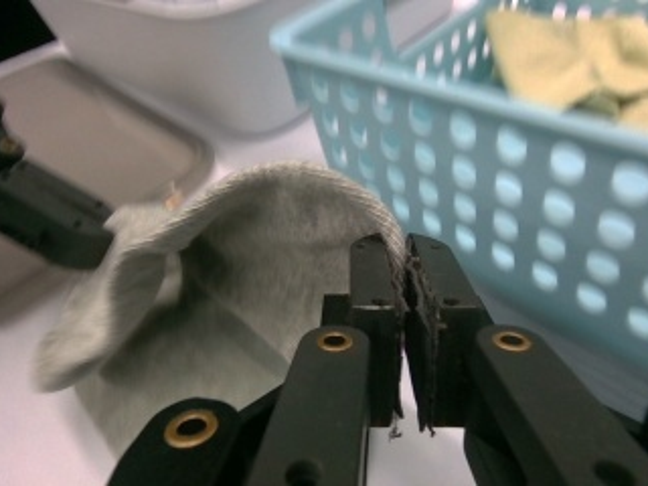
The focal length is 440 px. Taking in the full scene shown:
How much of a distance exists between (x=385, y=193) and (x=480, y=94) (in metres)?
0.069

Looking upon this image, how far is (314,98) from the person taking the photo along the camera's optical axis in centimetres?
16.5

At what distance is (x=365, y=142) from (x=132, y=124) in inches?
8.62

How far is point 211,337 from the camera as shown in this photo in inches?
6.10

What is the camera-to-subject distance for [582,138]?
0.094 metres

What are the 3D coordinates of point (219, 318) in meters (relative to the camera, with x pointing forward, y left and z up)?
(0.160, 0.037, -0.027)

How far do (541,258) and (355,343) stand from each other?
0.297 feet

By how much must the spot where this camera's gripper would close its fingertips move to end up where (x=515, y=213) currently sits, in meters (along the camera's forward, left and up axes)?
(0.016, -0.040, 0.015)

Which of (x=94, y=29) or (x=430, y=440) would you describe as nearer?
(x=430, y=440)

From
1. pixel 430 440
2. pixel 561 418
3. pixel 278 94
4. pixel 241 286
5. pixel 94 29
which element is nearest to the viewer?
pixel 561 418

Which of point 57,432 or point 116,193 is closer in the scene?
point 57,432

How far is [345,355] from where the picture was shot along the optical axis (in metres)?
0.064

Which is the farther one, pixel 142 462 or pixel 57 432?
pixel 57 432

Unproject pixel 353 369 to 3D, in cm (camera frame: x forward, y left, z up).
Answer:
(6.0, -0.4, -1.7)

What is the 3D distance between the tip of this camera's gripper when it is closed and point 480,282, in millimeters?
69

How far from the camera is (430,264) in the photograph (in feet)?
0.285

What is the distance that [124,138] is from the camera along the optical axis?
0.998 ft

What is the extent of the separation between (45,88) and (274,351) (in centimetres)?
38.1

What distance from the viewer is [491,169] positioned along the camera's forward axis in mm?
123

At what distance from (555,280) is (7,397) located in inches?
8.20

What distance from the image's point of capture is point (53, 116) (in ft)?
1.154

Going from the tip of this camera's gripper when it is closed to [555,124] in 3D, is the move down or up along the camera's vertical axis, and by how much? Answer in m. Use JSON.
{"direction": "up", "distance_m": 0.034}

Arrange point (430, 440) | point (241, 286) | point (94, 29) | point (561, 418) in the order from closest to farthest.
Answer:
point (561, 418) < point (430, 440) < point (241, 286) < point (94, 29)

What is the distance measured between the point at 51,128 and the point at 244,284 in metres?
0.270

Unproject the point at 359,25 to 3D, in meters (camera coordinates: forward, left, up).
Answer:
(0.183, -0.015, 0.091)

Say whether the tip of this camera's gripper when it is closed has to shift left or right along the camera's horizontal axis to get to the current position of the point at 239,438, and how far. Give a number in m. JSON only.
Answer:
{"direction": "left", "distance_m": 0.028}

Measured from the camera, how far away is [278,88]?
253 mm
